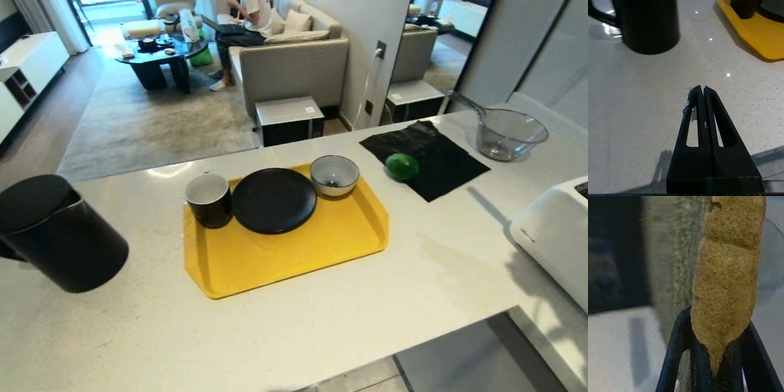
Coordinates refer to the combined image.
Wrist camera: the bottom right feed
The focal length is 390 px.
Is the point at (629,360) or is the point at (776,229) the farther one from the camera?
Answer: the point at (776,229)
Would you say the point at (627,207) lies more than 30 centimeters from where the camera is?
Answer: yep
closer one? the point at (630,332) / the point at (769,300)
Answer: the point at (630,332)
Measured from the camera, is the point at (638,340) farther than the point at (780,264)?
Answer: nope
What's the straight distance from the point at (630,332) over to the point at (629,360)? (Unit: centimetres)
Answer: about 4.7 centimeters
